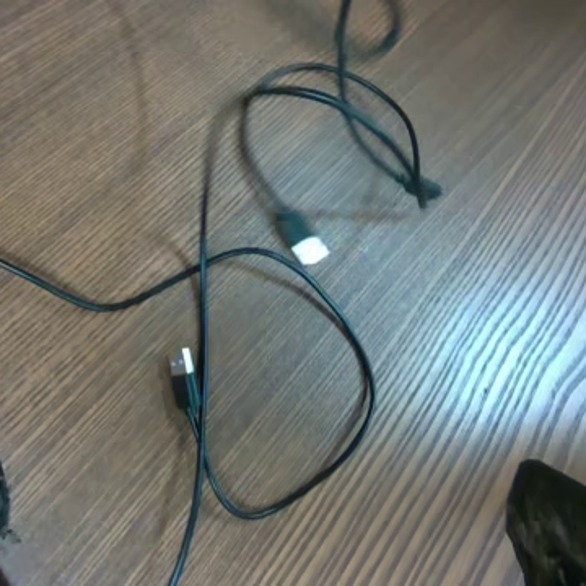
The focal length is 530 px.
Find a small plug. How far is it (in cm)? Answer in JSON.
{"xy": [298, 235], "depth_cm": 30.4}
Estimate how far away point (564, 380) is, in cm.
35.4
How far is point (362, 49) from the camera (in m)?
0.356
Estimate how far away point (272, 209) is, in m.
0.304
